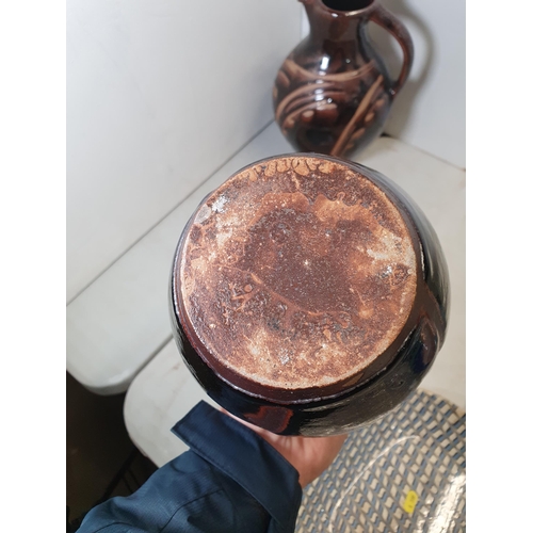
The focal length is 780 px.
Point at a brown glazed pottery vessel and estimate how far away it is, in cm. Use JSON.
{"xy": [308, 294], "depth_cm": 54.9}
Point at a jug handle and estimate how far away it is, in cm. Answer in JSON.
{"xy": [400, 37], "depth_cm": 81.0}
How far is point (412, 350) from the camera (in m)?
0.558
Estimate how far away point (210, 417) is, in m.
0.710
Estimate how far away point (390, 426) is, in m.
0.832
